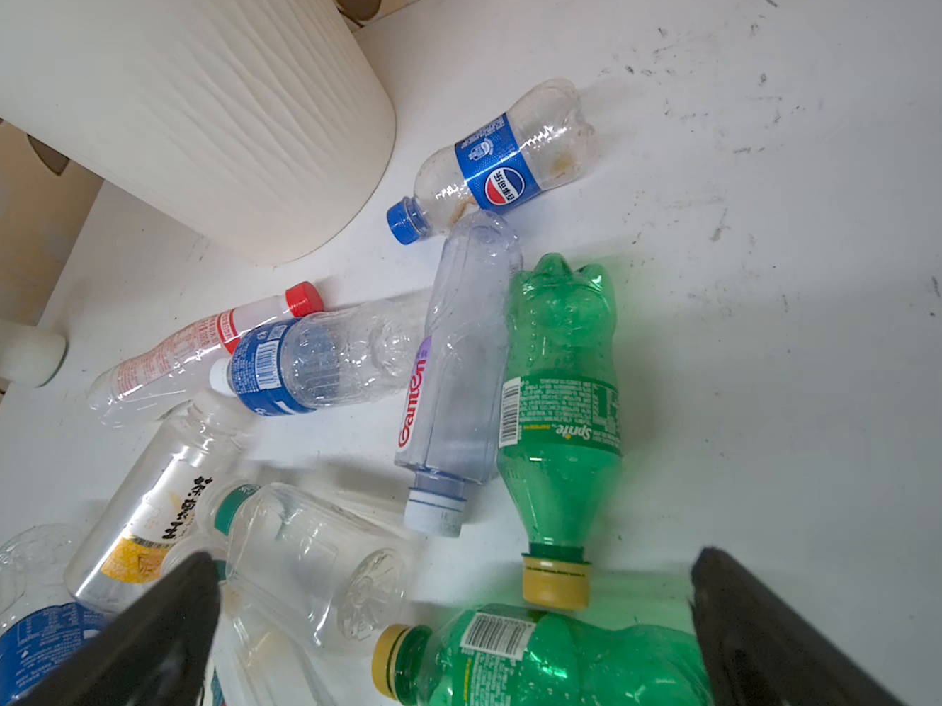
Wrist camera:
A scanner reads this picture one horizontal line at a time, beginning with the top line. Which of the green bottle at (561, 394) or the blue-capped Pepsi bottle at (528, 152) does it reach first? the blue-capped Pepsi bottle
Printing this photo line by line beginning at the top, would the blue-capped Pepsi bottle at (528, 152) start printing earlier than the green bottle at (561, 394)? yes
